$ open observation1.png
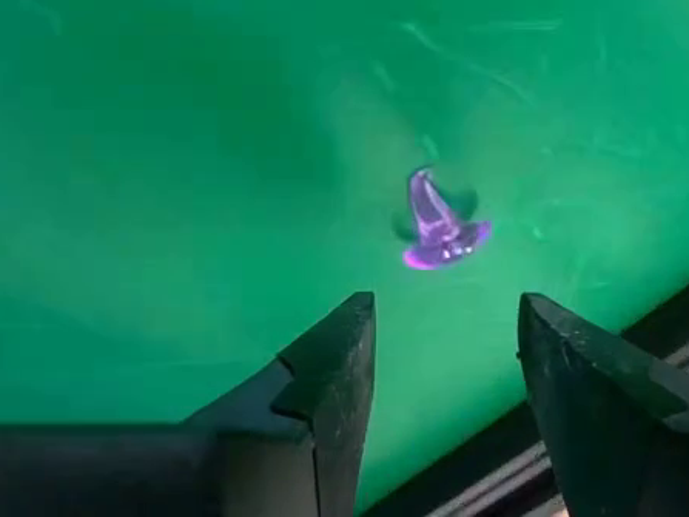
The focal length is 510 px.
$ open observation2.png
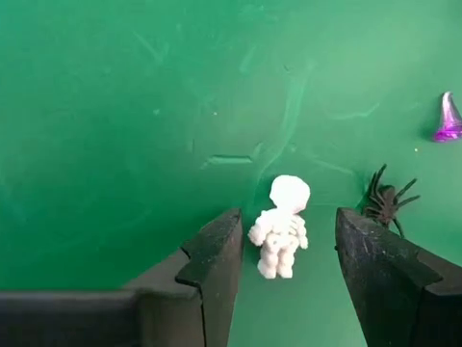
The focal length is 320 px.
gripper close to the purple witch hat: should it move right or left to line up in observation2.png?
right
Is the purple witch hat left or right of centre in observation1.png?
right
